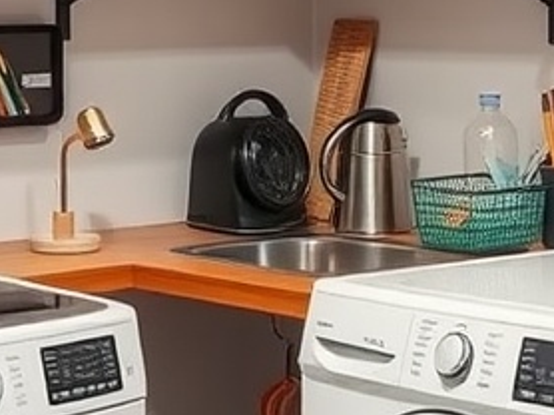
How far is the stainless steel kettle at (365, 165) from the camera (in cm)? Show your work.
Opposite edges: (366, 107), (366, 238)
Physical size ≈ 27.0 cm
Apparent size = 238 − 107 = 131 px
Focal length ≈ 2030 px
Depth = focal length × physical size ÷ apparent size = 2030 × 27.0 ÷ 131 = 418.4 cm
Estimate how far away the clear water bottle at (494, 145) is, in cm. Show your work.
Opposite edges: (495, 92), (495, 185)
Physical size ≈ 18.4 cm
Apparent size = 185 − 92 = 93 px
Depth = focal length × physical size ÷ apparent size = 2030 × 18.4 ÷ 93 = 401.6 cm
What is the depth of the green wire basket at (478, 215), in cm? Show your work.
Opposite edges: (412, 213), (544, 213)
Physical size ≈ 24.4 cm
Apparent size = 544 − 412 = 132 px
Depth = focal length × physical size ÷ apparent size = 2030 × 24.4 ÷ 132 = 375.2 cm
